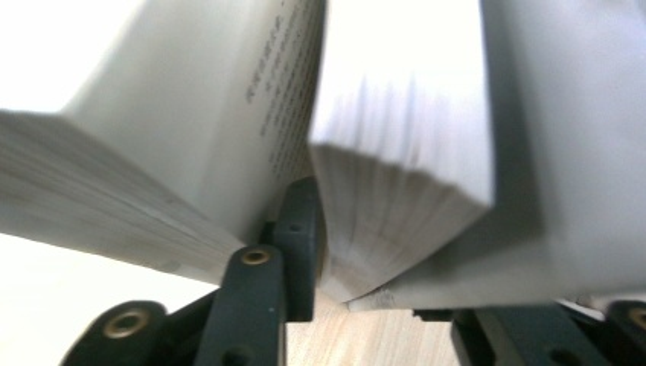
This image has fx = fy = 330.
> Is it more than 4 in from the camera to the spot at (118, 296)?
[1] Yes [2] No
1
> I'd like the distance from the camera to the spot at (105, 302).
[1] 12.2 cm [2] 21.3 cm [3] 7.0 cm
2
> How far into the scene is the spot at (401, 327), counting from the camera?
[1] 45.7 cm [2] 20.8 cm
2
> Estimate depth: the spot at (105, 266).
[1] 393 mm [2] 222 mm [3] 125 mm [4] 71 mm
2
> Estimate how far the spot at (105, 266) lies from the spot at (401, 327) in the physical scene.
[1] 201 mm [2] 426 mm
1
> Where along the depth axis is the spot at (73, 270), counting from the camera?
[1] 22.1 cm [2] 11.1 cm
1
